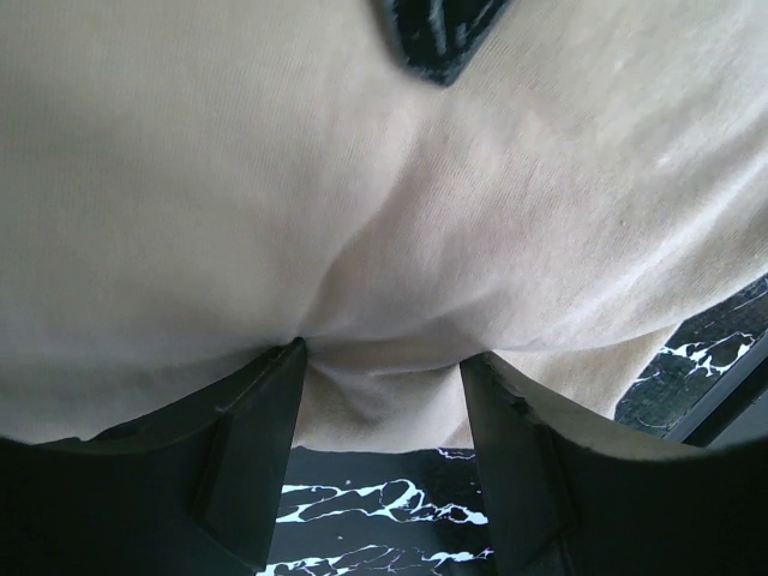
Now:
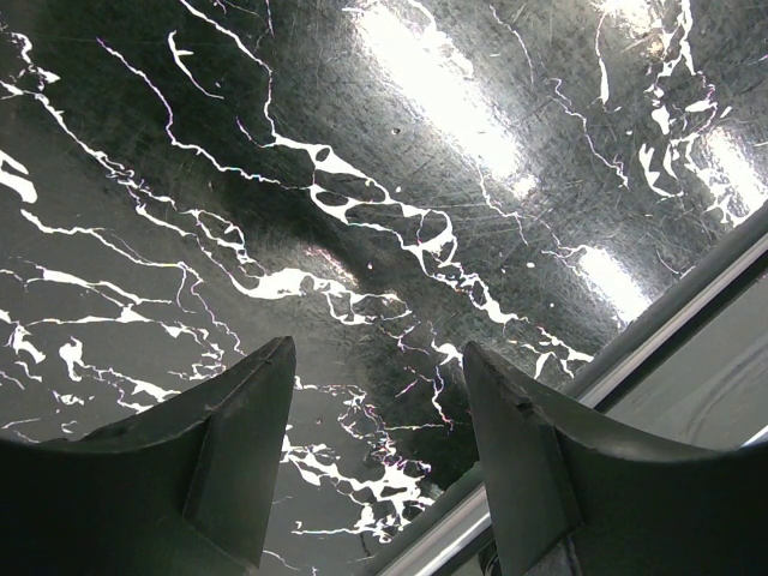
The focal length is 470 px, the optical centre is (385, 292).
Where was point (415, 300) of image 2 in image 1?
[395, 541]
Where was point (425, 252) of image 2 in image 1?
[392, 510]
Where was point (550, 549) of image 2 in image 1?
on the gripper
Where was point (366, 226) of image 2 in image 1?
[324, 516]
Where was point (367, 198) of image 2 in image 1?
[318, 499]
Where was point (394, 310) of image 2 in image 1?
[375, 553]
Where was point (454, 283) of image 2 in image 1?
[430, 517]
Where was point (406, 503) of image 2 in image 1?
out of view
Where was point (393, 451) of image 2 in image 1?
out of view
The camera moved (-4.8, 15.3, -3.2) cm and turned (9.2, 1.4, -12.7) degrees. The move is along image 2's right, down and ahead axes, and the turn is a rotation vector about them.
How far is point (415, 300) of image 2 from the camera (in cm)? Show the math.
Match in image 1: (395, 541)
Lens distortion: small
Corrected for the turn = (395, 541) rotated by (-9.2, -1.4, 12.7) degrees = (314, 642)
Parallax in y = 642 − 300 = 342 px
Pixels from centre = 642 − 292 = 350 px
Depth = (focal length × move down − pixels from centre × move ahead) / parallax = (470 × 15.3 − 350 × (-3.2)) / 342 = (7191 − (-1120)) / 342 = 8311 / 342 = 24.3 cm
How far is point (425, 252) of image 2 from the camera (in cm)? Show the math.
Match in image 1: (392, 510)
Lens distortion: small
Corrected for the turn = (392, 510) rotated by (-9.2, -1.4, 12.7) degrees = (319, 604)
Parallax in y = 604 − 252 = 352 px
Pixels from centre = 604 − 292 = 312 px
Depth = (focal length × move down − pixels from centre × move ahead) / parallax = (470 × 15.3 − 312 × (-3.2)) / 352 = (7191 − (-998.4)) / 352 = 8189.4 / 352 = 23.3 cm
